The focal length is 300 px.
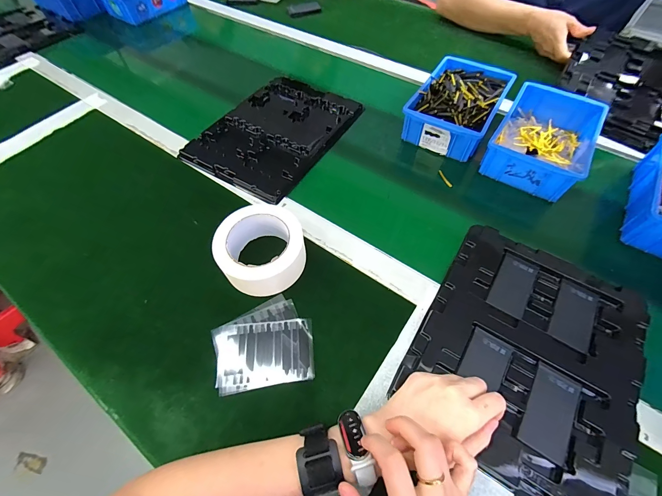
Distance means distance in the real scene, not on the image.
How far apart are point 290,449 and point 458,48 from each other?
903 millimetres

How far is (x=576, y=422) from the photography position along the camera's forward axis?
0.305 meters

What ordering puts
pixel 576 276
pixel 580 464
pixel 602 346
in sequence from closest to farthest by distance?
pixel 580 464
pixel 602 346
pixel 576 276

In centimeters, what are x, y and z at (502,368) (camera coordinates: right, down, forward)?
(19.2, 13.5, 33.3)

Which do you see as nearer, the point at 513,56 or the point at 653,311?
the point at 653,311

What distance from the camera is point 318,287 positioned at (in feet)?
1.314

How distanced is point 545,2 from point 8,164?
47.91 inches

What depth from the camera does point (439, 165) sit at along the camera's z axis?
54.0cm

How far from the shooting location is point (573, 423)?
30.5 centimetres

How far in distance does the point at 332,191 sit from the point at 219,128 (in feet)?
0.814

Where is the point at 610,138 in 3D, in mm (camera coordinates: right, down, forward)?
(524, -205, 558)

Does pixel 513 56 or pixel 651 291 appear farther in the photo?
pixel 513 56

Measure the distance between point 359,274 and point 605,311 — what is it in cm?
30.1

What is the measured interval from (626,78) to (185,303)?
89.7 cm

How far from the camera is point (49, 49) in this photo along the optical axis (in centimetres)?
80.5

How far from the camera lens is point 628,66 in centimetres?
60.2

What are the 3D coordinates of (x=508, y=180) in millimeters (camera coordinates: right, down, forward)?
(285, -108, 478)

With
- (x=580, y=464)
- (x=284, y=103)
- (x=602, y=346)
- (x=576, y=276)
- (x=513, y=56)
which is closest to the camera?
(x=580, y=464)

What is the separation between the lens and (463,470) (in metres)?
0.235

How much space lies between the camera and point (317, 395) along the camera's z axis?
0.329 meters

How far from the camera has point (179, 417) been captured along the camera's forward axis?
0.323 meters

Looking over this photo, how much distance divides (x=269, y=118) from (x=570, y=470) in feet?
2.142

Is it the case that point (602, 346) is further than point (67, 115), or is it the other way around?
point (67, 115)
